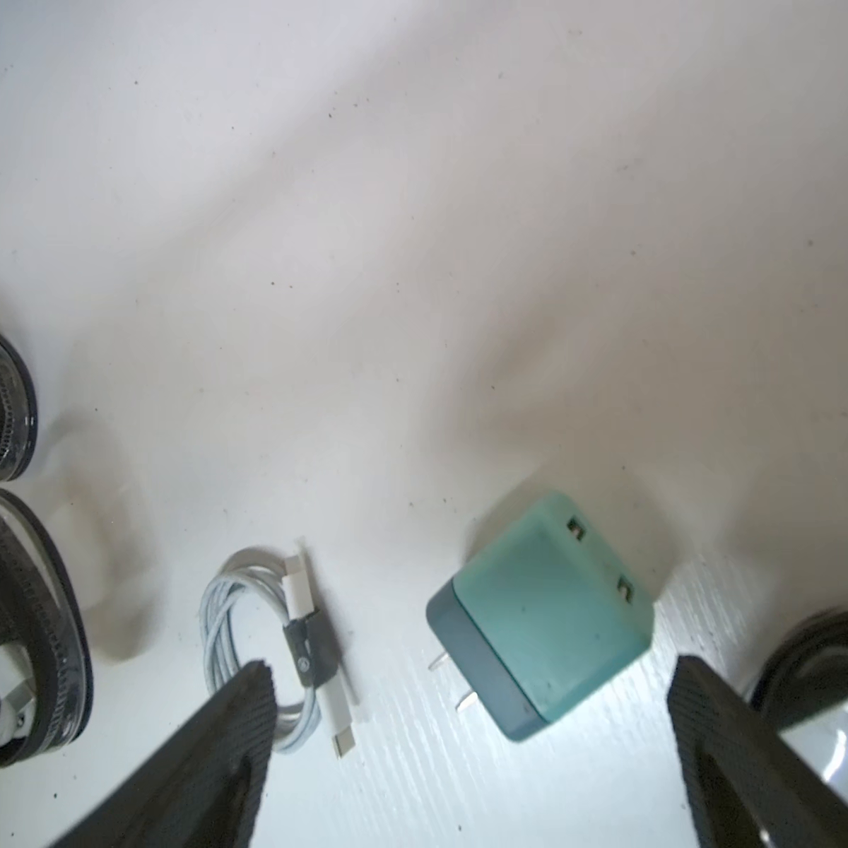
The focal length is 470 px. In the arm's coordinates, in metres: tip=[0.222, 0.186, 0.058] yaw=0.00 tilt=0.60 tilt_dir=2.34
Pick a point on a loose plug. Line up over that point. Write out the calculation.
Loose plug: pixel (540, 613)
Going straight down, the gripper lands at: (516, 623)
Error right in the picture ≈ 0.006 m
Error up in the picture ≈ 0.004 m
Picture right, in the arm's axes = (cos(yaw), sin(yaw)) = (cos(0.00), sin(0.00)) = (1.000, 0.000)
Picture up, in the arm's axes = (-sin(yaw), cos(yaw)) = (0.000, 1.000)
Move = error right * picture right + error up * picture up = 0.006 * (1.000, 0.000) + 0.004 * (0.000, 1.000) = (0.006, 0.004) m
Target = tip + move = (0.222, 0.186) + (0.006, 0.004) = (0.228, 0.190) m
Distance to move = sqrt(0.006^2 + 0.004^2) = 0.007 m
Already lined up (within 0.02 m)? 0.007 < 0.02, so yes
